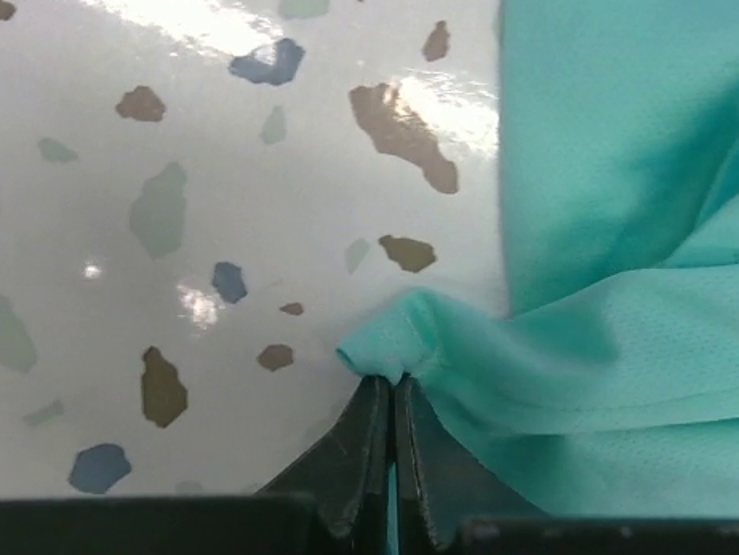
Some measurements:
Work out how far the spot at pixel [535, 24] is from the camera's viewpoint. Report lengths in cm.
Looks like 13.9 cm.
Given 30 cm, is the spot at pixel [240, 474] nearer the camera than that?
yes
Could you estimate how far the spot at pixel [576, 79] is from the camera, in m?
Somewhere near 0.139 m.
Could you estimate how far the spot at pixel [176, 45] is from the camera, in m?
0.140 m.
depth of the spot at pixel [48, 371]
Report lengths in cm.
Roughly 14.9 cm.
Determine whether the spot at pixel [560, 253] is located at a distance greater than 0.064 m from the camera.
yes
